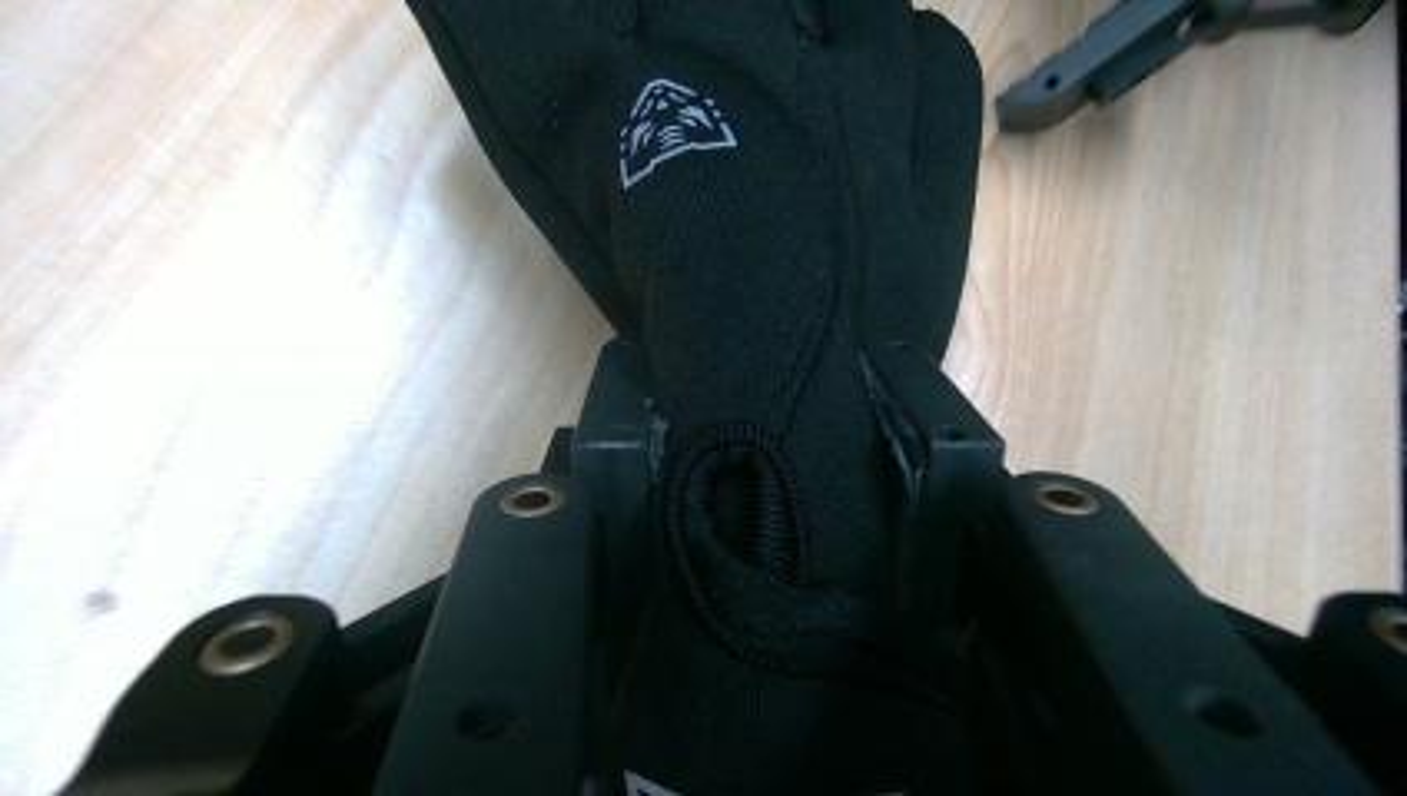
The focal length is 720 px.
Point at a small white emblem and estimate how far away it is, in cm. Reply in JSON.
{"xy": [675, 137], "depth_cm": 10.0}
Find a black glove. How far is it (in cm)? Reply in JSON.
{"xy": [781, 217], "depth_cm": 9.7}
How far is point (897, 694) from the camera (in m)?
0.081
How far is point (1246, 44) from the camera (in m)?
0.224
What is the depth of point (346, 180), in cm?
14.8
